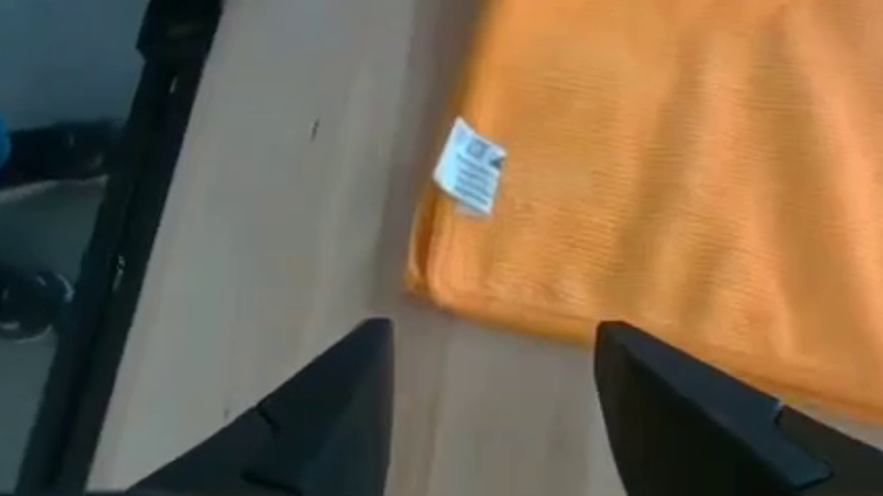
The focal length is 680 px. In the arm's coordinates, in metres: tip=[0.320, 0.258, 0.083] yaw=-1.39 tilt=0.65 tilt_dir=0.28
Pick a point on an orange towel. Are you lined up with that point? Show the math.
Orange towel: pixel (800, 121)
Where the gripper would land if it went straight down: (508, 387)
Offset right in the picture ≈ 0.095 m
Offset up in the picture ≈ 0.082 m
Picture right, in the arm's axes = (cos(yaw), sin(yaw)) = (cos(-1.39), sin(-1.39)) = (0.180, -0.984)
Picture up, in the arm's axes = (-sin(yaw), cos(yaw)) = (0.984, 0.180)
Move = offset right · picture right + offset up · picture up = 0.095 · (0.180, -0.984) + 0.082 · (0.984, 0.180) = (0.098, -0.079) m
New position = tip + move = (0.320, 0.258) + (0.098, -0.079) = (0.418, 0.179) m
Distance to move = √(0.098² + (-0.079)²) = 0.126 m
Lined up (within 0.02 m)? 0.126 ≥ 0.02, so no
